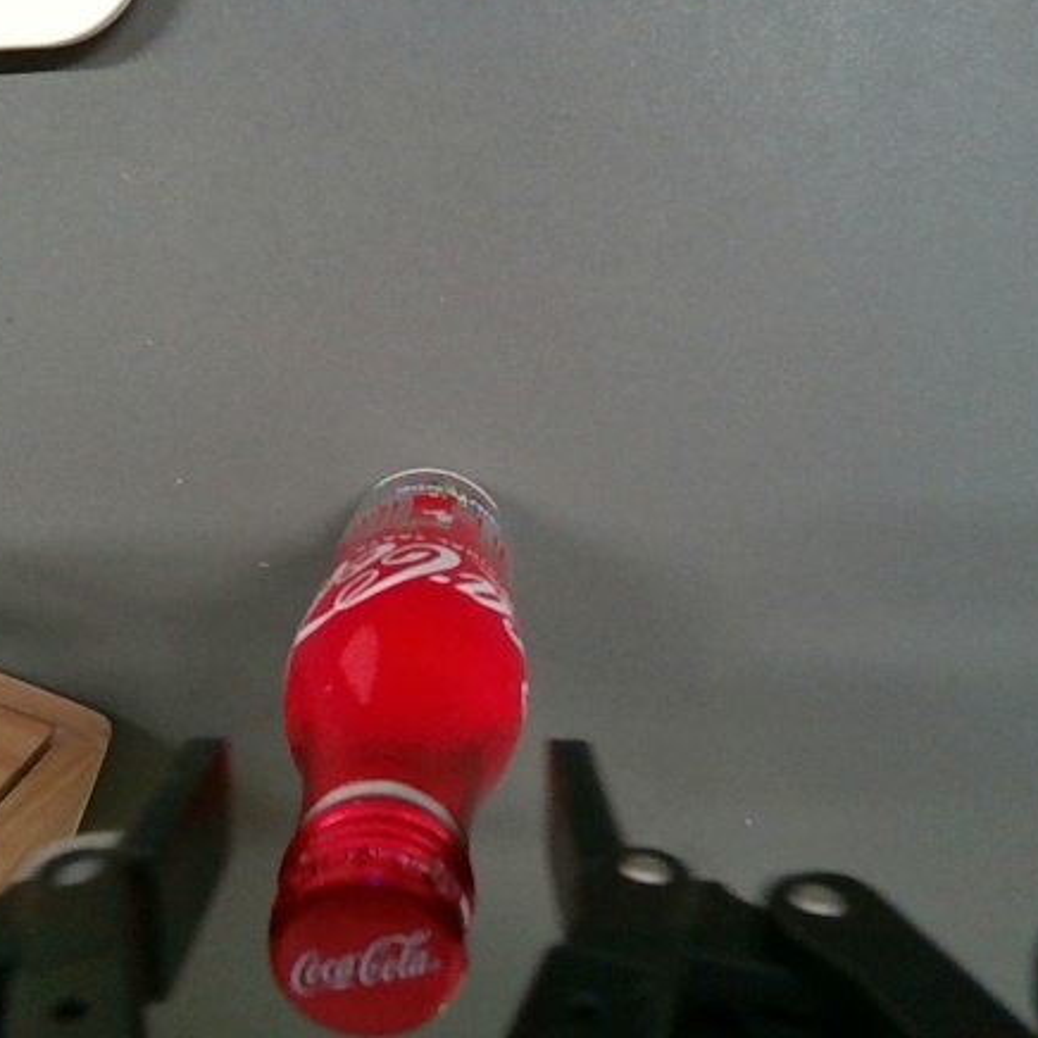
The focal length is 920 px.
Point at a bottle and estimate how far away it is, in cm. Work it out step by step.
Position in the image: (401, 703)
Edges: (290, 746), (508, 760)
Size in pixels = √((508 - 290)² + (760 - 746)²) = 218 px
Physical size ≈ 4.1 cm
Distance from the camera = focal length × physical size / size in pixels = 920 × 4.1 / 218 = 17.3 cm
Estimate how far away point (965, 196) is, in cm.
27.9
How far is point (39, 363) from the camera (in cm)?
29.0
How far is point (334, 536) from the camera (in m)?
0.302
